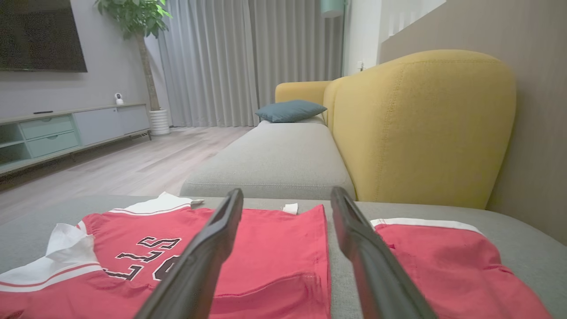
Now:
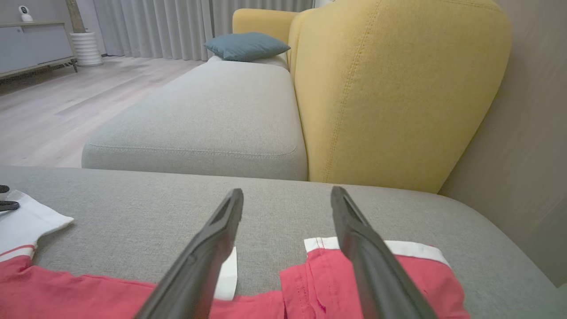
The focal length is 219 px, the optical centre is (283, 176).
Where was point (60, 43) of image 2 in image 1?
[142, 118]
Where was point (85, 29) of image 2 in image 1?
[159, 107]
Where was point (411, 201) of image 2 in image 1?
[454, 211]
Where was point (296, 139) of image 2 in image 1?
[344, 174]
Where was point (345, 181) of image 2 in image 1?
[392, 202]
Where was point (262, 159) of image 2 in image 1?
[319, 189]
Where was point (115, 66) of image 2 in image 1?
[180, 134]
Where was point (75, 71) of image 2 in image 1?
[149, 139]
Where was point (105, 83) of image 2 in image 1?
[173, 147]
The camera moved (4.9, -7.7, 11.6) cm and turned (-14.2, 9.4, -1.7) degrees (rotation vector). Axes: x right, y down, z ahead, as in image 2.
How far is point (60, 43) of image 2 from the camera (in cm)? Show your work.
Same point in image 1: (142, 118)
Lens distortion: too large to triangulate
Estimated depth ≈ 207.9 cm
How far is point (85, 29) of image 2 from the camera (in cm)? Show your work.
Same point in image 1: (159, 107)
Lens distortion: too large to triangulate
Estimated depth ≈ 254.4 cm
